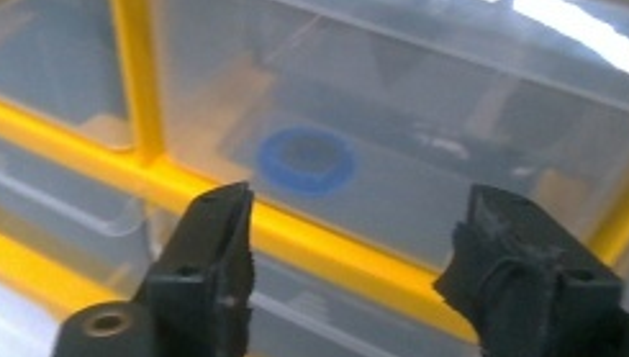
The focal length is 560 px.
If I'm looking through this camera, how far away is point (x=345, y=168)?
About 13.8 centimeters.
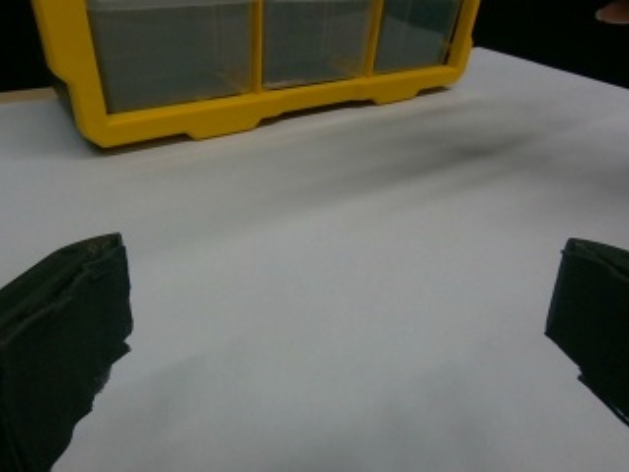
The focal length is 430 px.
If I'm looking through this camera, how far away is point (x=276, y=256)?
About 21.7 centimeters.
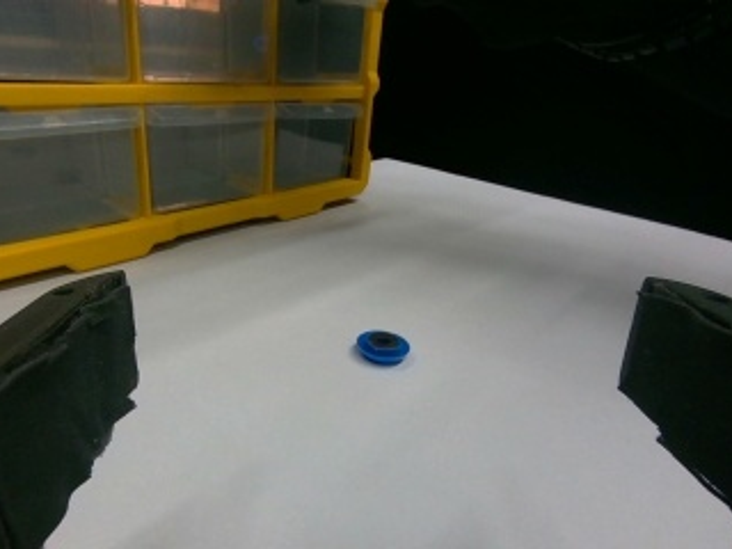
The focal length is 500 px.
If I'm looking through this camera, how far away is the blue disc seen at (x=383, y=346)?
About 27.1 centimeters.
